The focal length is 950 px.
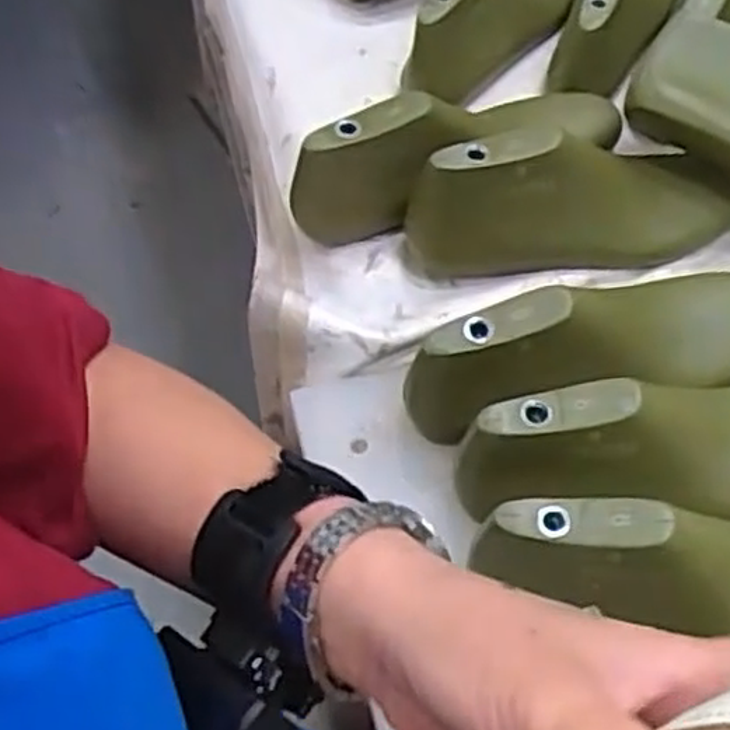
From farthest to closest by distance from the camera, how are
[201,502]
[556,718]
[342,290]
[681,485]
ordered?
[342,290]
[681,485]
[201,502]
[556,718]

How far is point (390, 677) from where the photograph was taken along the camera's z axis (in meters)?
0.263

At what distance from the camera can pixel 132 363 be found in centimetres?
36.9

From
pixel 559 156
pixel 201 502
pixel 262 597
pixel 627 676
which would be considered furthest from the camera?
pixel 559 156

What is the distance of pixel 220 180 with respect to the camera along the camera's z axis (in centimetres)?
165.4

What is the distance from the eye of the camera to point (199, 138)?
1.759 metres

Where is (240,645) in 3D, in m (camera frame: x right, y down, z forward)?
(-0.039, 0.088, 0.306)

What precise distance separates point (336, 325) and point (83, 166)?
4.044 ft

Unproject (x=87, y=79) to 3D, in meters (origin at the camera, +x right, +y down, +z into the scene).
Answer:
(-0.498, -0.519, 1.771)

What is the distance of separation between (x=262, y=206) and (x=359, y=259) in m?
0.110

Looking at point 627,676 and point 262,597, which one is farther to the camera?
point 262,597

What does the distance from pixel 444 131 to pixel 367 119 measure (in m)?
0.048

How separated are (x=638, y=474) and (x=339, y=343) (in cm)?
19.8

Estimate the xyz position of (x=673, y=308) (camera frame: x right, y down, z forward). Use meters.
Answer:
(0.192, -0.035, 0.576)

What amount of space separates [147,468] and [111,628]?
0.281 ft

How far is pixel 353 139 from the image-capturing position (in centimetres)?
59.0

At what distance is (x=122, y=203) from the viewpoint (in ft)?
5.333

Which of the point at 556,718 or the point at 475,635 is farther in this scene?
the point at 475,635

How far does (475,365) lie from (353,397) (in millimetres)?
111

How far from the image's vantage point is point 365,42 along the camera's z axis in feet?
2.497

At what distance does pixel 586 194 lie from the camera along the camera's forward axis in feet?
1.972

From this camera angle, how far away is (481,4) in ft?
2.344

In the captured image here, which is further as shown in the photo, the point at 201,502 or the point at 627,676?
the point at 201,502
